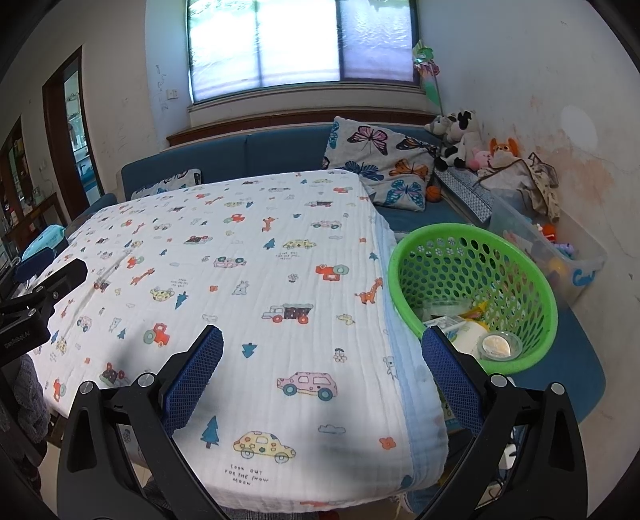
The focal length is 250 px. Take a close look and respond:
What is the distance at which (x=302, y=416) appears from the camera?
178mm

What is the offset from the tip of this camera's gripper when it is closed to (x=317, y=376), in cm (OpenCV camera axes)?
(-0.5, 7.2, 7.9)

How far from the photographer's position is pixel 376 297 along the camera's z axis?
28.3 centimetres

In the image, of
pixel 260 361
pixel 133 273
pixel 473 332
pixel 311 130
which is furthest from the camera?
pixel 311 130

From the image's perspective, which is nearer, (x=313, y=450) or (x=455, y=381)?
(x=455, y=381)

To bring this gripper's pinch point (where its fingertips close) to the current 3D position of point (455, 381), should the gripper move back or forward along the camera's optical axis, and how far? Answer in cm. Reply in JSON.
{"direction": "back", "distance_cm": 5.8}

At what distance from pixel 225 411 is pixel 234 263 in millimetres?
221

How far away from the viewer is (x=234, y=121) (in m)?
1.453

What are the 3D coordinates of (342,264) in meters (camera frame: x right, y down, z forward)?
(0.028, 0.008, 0.337)

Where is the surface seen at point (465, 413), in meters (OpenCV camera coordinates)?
(0.048, 0.052, 0.060)

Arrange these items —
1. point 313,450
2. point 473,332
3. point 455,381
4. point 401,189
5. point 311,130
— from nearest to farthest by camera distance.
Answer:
1. point 455,381
2. point 313,450
3. point 473,332
4. point 401,189
5. point 311,130

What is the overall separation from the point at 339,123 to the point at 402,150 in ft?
1.194

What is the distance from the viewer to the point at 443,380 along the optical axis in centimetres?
8.1

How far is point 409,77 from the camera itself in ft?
5.316

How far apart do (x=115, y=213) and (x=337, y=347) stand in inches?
33.25

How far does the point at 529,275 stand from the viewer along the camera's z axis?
0.294 meters

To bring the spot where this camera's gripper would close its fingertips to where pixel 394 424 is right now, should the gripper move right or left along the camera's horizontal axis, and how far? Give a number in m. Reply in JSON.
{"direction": "right", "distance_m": 0.059}

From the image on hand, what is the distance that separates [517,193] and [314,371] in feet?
3.089

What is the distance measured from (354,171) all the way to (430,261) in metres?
0.905

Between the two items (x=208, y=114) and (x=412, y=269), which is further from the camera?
(x=208, y=114)

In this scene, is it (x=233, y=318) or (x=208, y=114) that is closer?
(x=233, y=318)

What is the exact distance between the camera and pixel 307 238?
0.393 meters

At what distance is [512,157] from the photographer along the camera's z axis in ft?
2.475

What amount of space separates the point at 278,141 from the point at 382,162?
58.7 centimetres

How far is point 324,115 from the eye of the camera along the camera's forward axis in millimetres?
1438

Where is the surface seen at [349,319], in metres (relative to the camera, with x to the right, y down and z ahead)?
(0.030, 0.066, 0.261)

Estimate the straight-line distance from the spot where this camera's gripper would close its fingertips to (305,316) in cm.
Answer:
14.2
